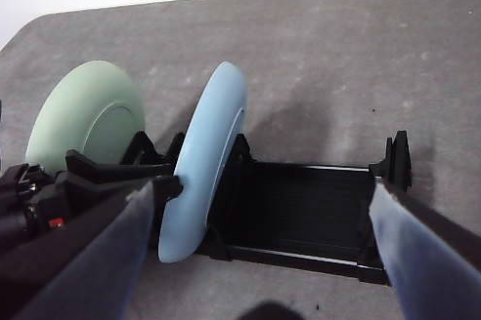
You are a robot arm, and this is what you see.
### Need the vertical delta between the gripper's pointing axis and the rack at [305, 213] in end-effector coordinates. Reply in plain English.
Just 20.7 cm down.

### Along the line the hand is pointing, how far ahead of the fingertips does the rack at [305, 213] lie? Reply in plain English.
It's 28.3 cm.

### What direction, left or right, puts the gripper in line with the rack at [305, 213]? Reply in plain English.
I'm going with right.

